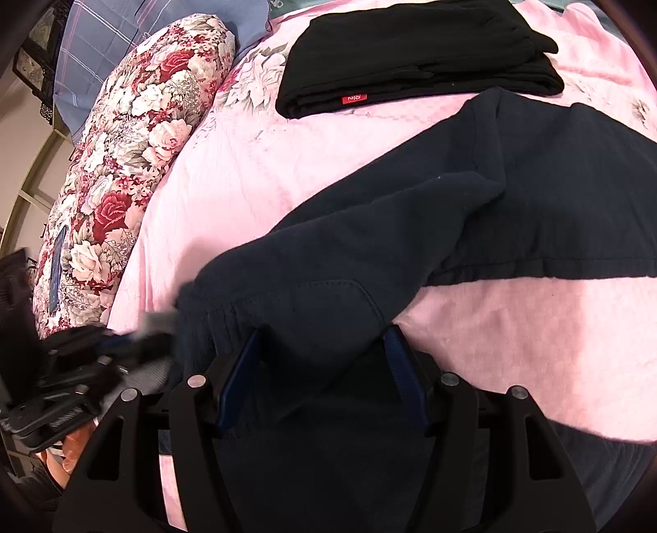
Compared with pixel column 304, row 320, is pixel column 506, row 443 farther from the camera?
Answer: nope
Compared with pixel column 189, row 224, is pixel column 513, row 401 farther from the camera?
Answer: nope
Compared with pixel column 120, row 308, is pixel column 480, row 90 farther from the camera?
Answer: nope
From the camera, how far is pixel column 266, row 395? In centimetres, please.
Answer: 11.3
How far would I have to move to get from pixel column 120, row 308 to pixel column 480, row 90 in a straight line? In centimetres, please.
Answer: 48.5
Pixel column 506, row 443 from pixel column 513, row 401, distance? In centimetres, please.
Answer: 1.6
